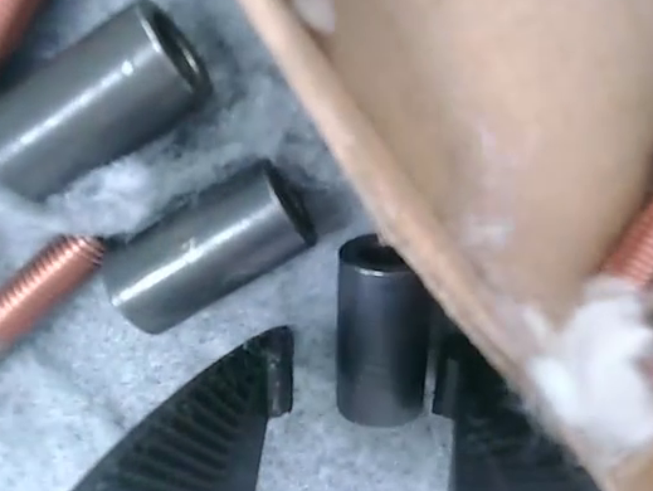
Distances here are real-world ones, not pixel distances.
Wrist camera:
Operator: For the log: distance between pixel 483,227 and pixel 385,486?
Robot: I get 6.8 cm.
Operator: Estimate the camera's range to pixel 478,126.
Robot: Roughly 10.9 cm.
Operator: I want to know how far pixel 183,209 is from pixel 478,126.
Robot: Close to 5.8 cm.
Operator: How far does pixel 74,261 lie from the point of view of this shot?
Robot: Looks like 10.8 cm.
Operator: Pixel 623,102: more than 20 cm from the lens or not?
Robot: no
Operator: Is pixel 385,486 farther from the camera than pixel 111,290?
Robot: yes
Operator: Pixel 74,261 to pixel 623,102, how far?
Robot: Estimated: 10.8 cm.
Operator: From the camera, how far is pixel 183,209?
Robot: Roughly 10.5 cm from the viewpoint.
